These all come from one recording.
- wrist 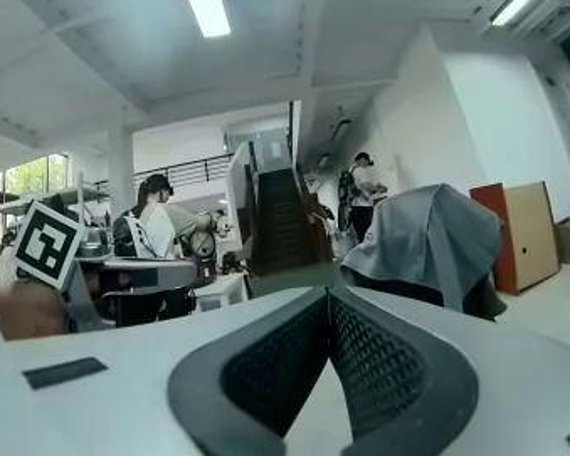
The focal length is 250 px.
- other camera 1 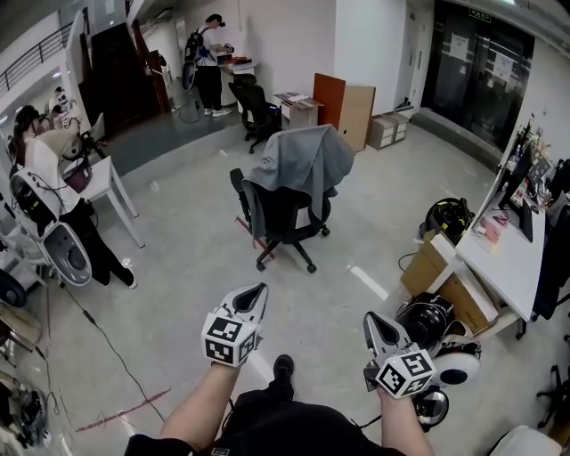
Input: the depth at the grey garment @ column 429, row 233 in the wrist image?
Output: Judging by eye, the grey garment @ column 429, row 233 in the wrist image is 69 centimeters from the camera.
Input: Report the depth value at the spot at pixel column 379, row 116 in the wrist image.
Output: The spot at pixel column 379, row 116 in the wrist image has a depth from the camera of 369 centimeters.
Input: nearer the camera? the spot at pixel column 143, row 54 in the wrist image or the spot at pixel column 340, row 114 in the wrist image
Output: In the comparison between the spot at pixel column 143, row 54 in the wrist image and the spot at pixel column 340, row 114 in the wrist image, the closer to the camera is the spot at pixel column 143, row 54 in the wrist image.
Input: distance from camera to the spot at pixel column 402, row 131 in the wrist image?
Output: Judging by eye, the spot at pixel column 402, row 131 in the wrist image is 308 centimeters from the camera.
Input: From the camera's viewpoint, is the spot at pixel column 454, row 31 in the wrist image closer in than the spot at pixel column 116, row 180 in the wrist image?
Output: yes
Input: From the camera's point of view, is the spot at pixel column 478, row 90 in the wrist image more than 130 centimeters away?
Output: yes
